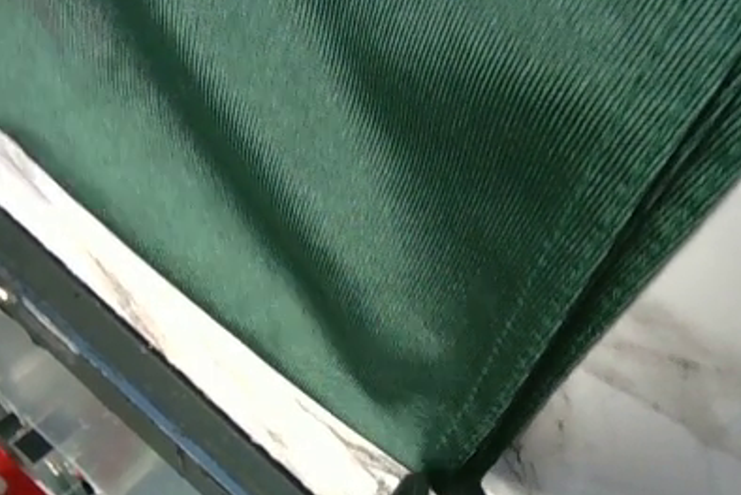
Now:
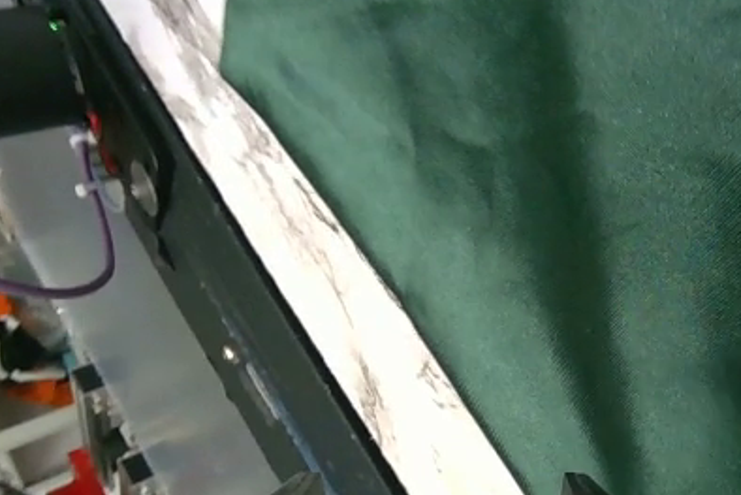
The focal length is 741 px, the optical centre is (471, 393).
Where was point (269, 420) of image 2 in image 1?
[70, 355]
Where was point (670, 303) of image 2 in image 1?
out of view
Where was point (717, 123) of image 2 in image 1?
out of view
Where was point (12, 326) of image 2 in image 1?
out of view
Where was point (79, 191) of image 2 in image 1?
out of view
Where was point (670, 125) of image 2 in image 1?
out of view
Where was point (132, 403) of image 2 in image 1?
out of view
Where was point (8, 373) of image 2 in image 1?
out of view
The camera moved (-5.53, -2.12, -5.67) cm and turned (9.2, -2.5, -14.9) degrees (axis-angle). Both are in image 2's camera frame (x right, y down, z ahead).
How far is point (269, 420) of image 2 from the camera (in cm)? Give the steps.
Same point in image 1: (70, 355)
Lens distortion: small
Without the rotation = (70, 355) rotated by (-9.2, 2.5, 14.9) degrees = (120, 377)
Parallax in x = 120 - 269 = -149 px
Pixels from centre = 120 - 471 = -351 px
Depth = (focal length * move right - pixels from centre * move ahead) / parallax = (741 * (-5.53) - (-351) * (-5.67)) / (-149) = (-4097.73 - 1990.17) / (-149) = -6087.9 / (-149) = 40.9 cm
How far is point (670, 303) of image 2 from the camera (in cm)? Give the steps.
Same point in image 1: out of view, so can't triangulate
Depth ~ 15.9 cm
